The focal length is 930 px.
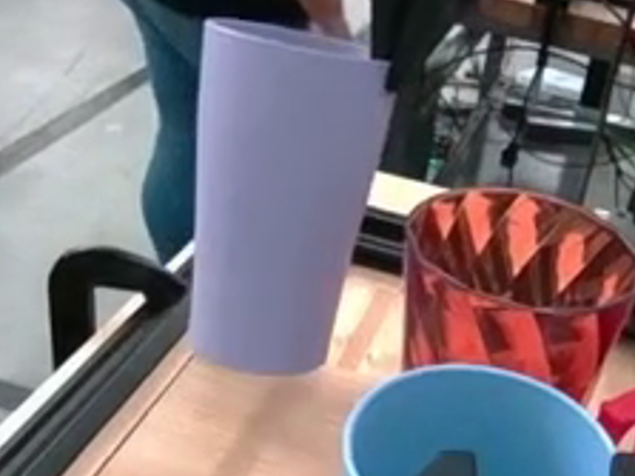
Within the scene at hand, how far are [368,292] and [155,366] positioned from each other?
0.130m

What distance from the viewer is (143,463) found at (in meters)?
0.379

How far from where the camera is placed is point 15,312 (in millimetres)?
2238

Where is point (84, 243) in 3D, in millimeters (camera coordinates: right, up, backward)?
(-593, -23, -2541)

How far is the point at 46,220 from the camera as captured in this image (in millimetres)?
2622

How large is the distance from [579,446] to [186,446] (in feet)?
0.598

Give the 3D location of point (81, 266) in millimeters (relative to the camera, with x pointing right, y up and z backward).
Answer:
(-169, -23, -713)

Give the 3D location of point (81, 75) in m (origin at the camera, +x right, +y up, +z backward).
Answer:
(-0.825, 0.569, -3.568)

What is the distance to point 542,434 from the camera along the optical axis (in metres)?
0.278

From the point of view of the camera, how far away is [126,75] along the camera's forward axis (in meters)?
3.622

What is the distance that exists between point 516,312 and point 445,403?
0.129 feet

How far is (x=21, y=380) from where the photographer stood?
2.009 meters

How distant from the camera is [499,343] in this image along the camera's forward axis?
303mm

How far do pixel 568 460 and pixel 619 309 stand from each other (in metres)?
0.066

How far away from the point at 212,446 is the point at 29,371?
175.0 centimetres

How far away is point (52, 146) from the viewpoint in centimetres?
303.8

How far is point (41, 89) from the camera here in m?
3.396
